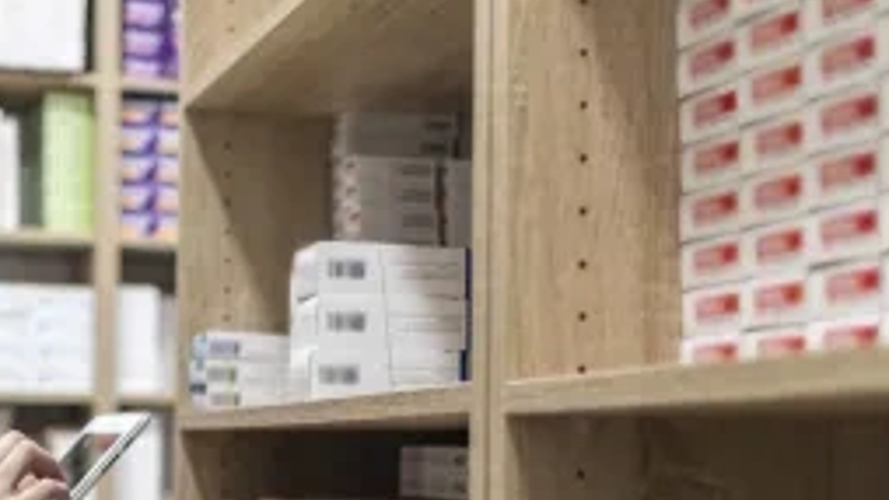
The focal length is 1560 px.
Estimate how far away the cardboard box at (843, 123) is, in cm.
93.5
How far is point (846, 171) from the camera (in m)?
0.935
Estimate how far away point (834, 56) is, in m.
0.940
